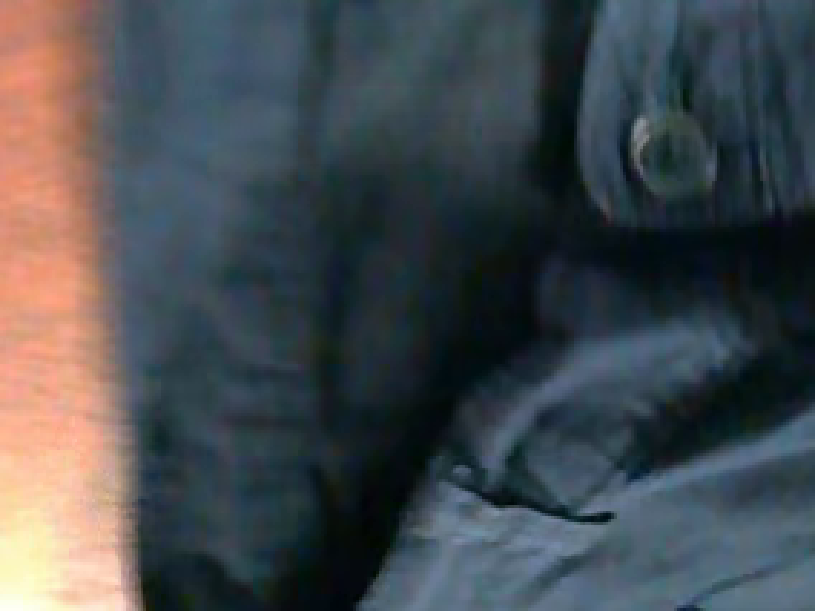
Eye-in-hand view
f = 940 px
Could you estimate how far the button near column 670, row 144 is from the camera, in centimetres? 20.1 centimetres
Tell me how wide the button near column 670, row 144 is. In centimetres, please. 1.9 centimetres
